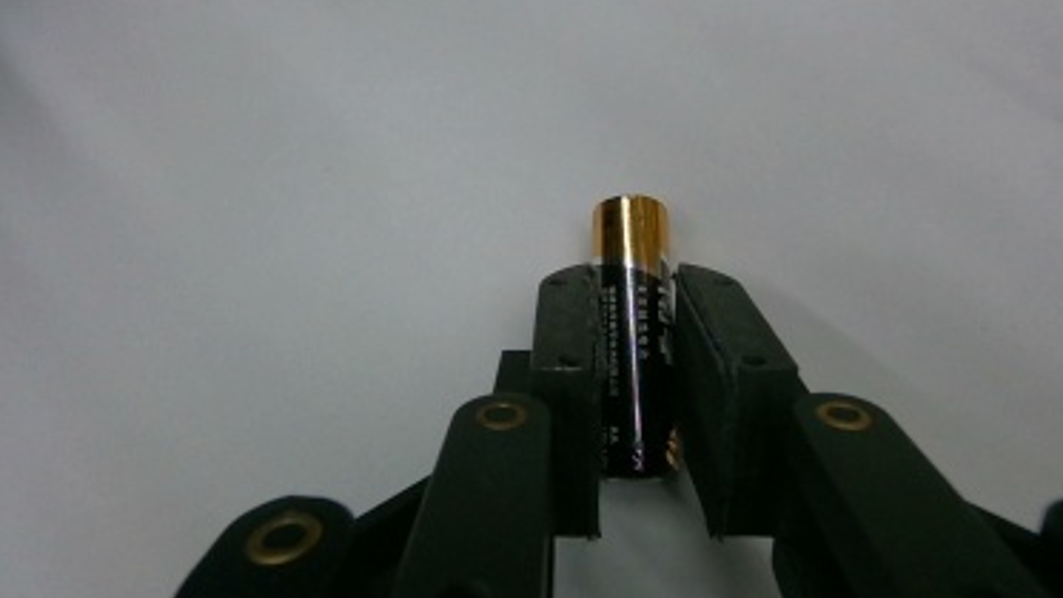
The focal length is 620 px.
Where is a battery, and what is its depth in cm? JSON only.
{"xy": [628, 214], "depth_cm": 9.6}
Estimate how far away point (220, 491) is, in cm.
11.1
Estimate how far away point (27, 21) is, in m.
0.163
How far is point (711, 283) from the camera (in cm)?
9.0
